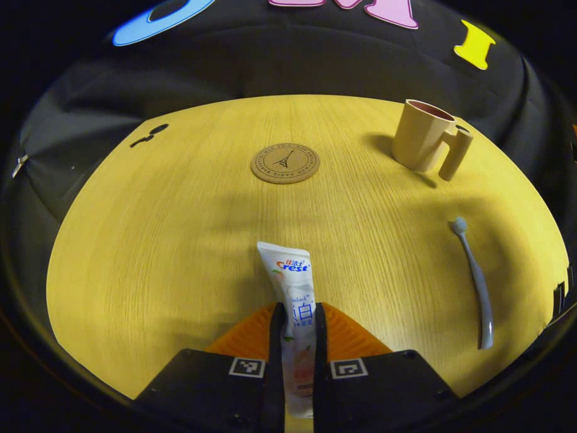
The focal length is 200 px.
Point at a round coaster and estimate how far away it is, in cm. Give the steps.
Position in the image: (286, 163)
Opposite edges: (251, 163), (319, 163)
Size in pixels = 319 - 251 = 68 px
Actual size ≈ 8.9 cm
Depth = focal length * actual size / size in pixels = 200 * 8.9 / 68 = 26.2 cm
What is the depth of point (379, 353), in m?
0.073
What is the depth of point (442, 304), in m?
0.147
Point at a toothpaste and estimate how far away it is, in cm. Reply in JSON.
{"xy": [286, 260], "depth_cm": 14.0}
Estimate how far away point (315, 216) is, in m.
0.205
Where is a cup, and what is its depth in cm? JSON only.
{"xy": [428, 129], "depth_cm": 18.9}
